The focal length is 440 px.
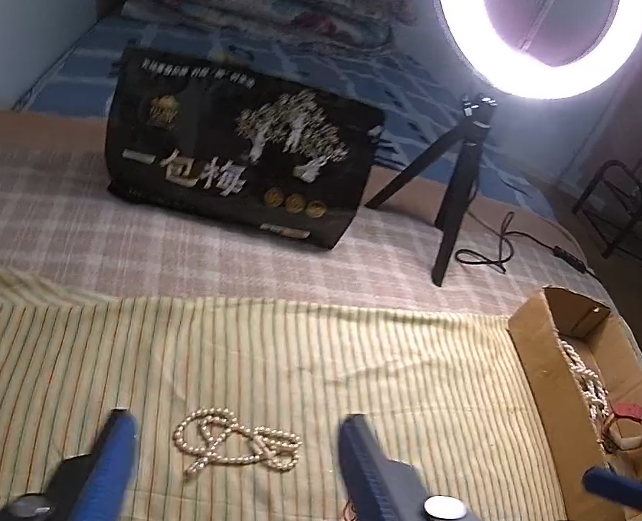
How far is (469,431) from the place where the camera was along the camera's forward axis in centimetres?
33.3

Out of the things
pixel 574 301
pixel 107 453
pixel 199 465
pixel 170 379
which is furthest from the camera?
pixel 574 301

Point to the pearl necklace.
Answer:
(238, 448)

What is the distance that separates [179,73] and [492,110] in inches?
11.75

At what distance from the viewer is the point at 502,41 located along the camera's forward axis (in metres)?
0.34

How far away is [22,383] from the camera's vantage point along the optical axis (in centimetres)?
22.0

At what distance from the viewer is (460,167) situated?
1.443 feet

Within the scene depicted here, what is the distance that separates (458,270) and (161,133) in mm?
351

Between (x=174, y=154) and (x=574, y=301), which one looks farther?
(x=574, y=301)

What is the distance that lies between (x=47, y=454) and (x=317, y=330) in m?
0.22

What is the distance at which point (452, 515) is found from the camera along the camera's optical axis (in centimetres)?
7.0

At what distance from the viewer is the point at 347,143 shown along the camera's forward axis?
1.246 ft

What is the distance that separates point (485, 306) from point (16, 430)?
1.487 ft

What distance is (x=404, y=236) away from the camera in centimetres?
50.6

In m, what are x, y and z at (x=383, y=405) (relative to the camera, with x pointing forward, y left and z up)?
(0.322, -0.050, -0.108)

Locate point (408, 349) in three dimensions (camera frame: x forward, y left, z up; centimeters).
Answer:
(37.1, -7.7, -7.4)

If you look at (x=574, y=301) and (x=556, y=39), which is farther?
(x=574, y=301)

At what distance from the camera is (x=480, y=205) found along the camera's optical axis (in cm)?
65.8

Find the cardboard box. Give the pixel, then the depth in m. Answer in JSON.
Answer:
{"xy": [546, 373], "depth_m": 0.375}
